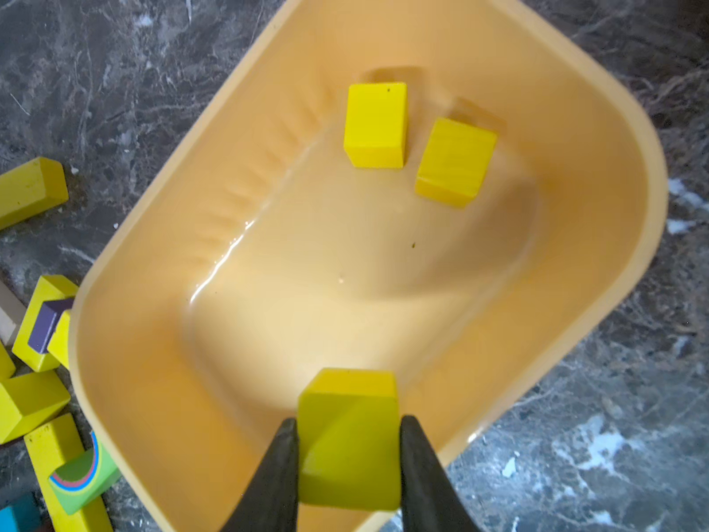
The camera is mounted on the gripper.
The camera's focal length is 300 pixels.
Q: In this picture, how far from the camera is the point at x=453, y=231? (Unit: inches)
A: Depth: 6.7 in.
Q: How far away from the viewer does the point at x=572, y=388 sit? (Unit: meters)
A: The point at x=572, y=388 sits about 0.162 m away.
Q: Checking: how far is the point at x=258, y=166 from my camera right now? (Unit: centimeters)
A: The depth is 17.0 cm.
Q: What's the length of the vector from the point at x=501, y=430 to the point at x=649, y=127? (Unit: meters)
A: 0.146 m or so.
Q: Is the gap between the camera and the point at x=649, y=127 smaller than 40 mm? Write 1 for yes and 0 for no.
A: 0
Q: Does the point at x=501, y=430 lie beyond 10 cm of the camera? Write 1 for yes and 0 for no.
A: 1
